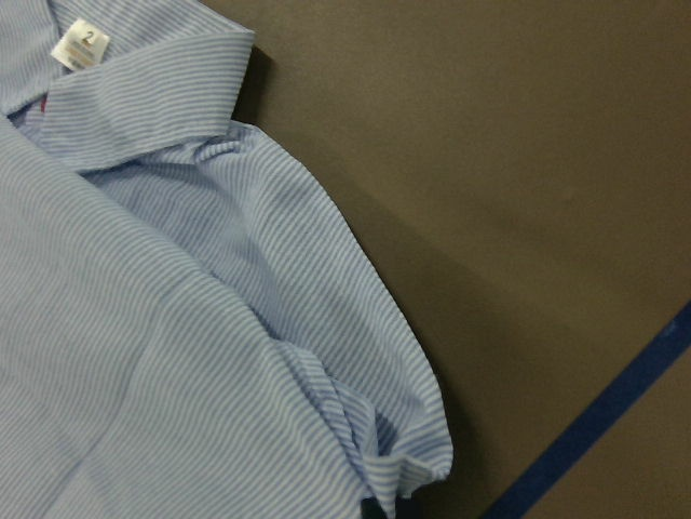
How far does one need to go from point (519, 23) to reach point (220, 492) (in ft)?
0.693

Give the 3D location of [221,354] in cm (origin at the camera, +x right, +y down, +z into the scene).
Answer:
(-4.6, 3.5, 18.4)

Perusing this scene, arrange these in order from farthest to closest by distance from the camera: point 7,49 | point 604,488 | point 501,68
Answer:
point 7,49, point 501,68, point 604,488

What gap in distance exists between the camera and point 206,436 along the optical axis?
0.186 meters

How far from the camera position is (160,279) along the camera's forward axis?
195 mm

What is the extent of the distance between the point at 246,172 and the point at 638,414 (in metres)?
0.176

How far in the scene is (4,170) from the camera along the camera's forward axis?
23.0cm

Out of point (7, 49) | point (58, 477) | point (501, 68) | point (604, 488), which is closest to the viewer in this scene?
point (604, 488)

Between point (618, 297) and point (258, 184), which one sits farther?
point (258, 184)

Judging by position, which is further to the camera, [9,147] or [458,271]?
[9,147]

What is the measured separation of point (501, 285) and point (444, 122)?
0.068 metres

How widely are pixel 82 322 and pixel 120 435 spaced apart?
1.93 inches

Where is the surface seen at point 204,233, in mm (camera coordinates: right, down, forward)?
(-65, -11, 227)

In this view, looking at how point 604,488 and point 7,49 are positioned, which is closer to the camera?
point 604,488

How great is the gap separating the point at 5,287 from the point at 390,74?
19.9cm

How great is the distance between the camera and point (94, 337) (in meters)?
0.205

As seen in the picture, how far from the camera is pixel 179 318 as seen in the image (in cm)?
18.9

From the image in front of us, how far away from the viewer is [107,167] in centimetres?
23.5

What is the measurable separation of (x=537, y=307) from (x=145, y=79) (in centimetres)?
19.7

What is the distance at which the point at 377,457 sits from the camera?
16.3 centimetres

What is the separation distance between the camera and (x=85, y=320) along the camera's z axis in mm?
208

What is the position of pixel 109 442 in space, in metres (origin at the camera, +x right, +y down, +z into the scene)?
(-0.098, 0.076, 0.206)

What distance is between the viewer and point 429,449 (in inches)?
6.51
